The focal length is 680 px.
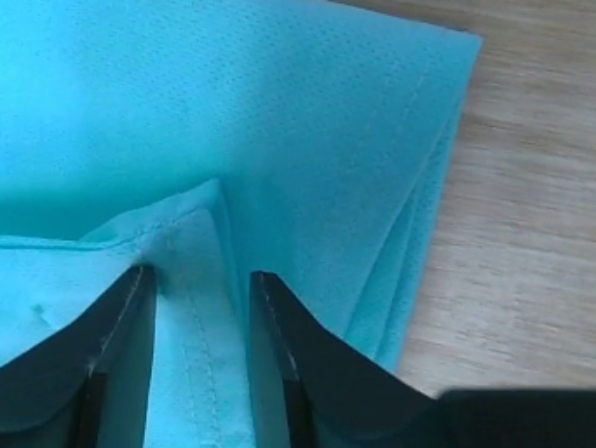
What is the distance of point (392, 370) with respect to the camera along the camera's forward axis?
171 mm

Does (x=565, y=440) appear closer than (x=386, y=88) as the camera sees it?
Yes

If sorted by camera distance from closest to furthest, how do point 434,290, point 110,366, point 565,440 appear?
point 565,440 < point 110,366 < point 434,290

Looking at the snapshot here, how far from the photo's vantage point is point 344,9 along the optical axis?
147mm

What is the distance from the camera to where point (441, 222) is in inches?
6.47

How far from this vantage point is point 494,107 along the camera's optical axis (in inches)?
6.14

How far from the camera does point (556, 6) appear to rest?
0.149 meters

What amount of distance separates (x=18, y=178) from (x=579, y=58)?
13.1 centimetres

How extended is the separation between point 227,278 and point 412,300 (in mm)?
44

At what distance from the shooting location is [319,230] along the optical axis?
158 mm

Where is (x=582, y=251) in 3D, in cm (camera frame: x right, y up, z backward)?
(6.3, -0.6, -16.2)

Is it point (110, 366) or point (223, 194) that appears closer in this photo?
point (110, 366)

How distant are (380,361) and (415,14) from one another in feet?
0.265

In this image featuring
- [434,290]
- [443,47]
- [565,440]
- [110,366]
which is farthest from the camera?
[434,290]

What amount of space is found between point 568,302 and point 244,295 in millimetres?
74

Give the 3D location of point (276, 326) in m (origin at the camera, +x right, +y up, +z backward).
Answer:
(-0.004, -0.016, -0.108)

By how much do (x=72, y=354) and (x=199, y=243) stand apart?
0.213ft

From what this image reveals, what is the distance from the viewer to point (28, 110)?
15.8 cm

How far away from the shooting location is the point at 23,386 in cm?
7.9

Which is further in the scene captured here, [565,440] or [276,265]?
[276,265]

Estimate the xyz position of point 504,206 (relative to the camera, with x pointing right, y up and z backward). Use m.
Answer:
(0.046, 0.004, -0.161)

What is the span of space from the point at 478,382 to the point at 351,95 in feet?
0.254

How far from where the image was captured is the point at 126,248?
154 millimetres
